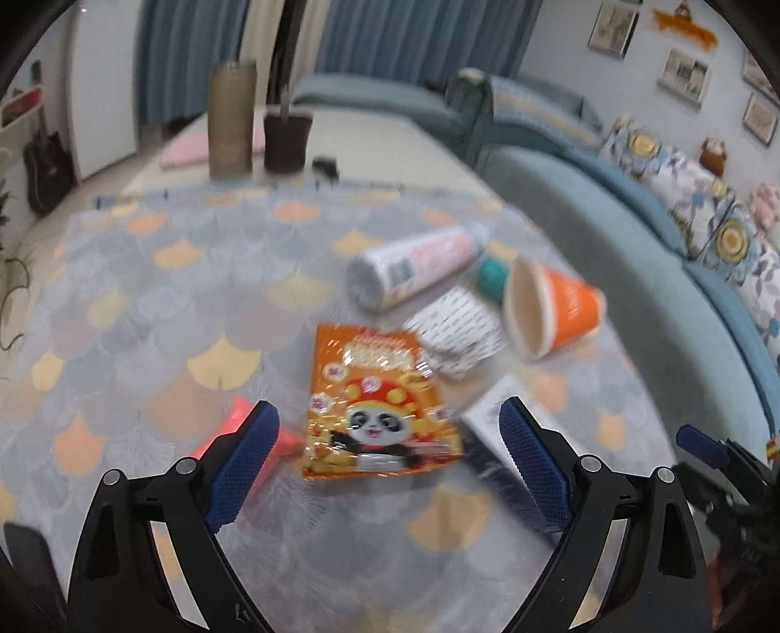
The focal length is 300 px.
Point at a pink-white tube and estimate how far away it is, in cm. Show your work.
Pixel: (414, 266)
Edges: (406, 237), (431, 287)
Size in pixels = √((431 - 406)² + (287 - 237)²) = 56 px
Physical size ≈ 4.9 cm
Distance = focal length · physical size / size in pixels = 300 · 4.9 / 56 = 26.2 cm
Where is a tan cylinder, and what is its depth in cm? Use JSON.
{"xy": [232, 119], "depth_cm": 29.4}
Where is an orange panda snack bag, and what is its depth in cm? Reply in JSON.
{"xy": [376, 404], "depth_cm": 17.4}
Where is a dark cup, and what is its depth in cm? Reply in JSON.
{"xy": [287, 141], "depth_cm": 36.0}
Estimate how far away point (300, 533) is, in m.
0.134
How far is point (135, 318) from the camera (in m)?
0.188
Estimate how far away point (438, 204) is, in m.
0.422
